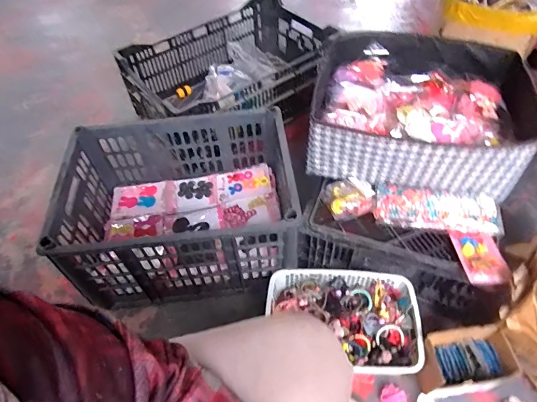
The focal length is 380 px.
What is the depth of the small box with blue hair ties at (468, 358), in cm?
71.1
